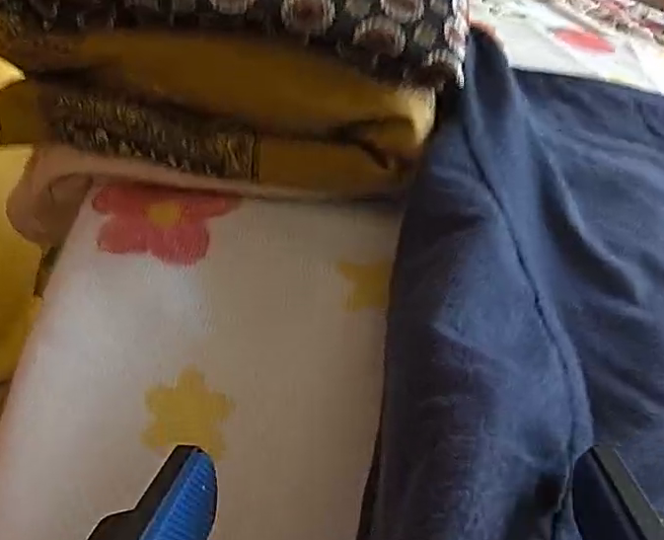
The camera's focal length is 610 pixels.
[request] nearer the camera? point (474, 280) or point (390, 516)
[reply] point (390, 516)
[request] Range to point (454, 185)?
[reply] roughly 17.6 cm
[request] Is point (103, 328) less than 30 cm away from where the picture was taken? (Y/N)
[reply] Y
